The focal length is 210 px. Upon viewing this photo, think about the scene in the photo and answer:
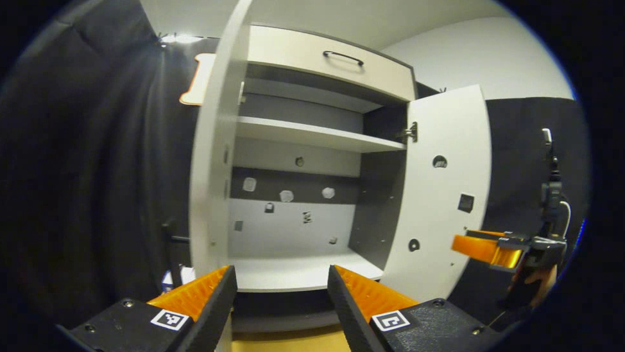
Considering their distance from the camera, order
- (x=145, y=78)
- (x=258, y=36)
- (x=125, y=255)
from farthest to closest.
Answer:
(x=145, y=78)
(x=125, y=255)
(x=258, y=36)

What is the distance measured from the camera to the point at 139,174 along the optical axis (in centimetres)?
49.8

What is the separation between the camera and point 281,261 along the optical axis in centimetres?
60.1

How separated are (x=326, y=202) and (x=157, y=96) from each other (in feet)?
2.44

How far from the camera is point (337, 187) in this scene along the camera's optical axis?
72.2 centimetres

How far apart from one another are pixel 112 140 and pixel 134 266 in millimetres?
483

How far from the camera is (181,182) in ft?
1.85

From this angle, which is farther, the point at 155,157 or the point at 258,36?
the point at 155,157

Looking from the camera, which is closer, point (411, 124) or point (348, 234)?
point (411, 124)

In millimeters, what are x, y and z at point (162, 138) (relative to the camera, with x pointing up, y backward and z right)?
(145, -531, -488)

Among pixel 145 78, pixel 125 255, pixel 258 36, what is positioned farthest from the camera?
pixel 145 78

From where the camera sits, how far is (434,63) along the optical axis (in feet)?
3.17

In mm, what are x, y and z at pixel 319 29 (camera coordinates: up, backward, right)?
(1268, -1190, 106)

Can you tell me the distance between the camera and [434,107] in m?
0.38

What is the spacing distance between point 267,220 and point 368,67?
58.0 centimetres

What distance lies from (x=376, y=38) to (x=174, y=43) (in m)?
1.48

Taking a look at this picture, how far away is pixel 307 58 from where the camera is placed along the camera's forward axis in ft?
1.19

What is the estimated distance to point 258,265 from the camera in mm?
551

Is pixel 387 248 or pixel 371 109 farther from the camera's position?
pixel 371 109

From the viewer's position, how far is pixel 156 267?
1.677 feet

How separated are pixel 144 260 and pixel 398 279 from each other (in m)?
0.82

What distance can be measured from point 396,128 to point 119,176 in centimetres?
82.6

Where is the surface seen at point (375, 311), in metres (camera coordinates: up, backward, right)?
(-0.070, -0.073, 0.032)
